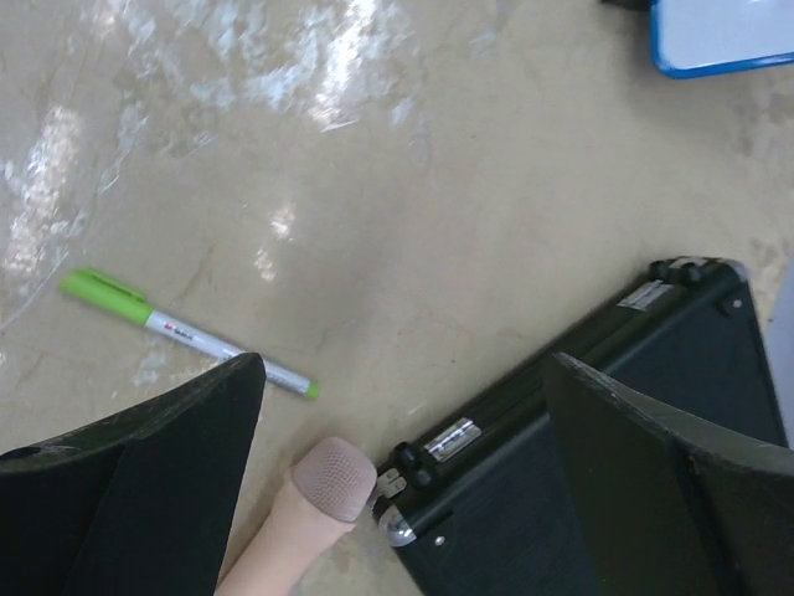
Q: Suppose the pink microphone was the goal and the gripper had been traveling to the right as the camera sees it. Has it overshot or stopped short?
A: overshot
Q: If I tell you to grab whichever is farther right in the image, which do you take, the pink microphone or the small green cap at column 92, row 286?
A: the pink microphone
Q: Relative to the small green cap at column 92, row 286, which way, right or left in the camera view, is the gripper's sideways misalignment?
A: right
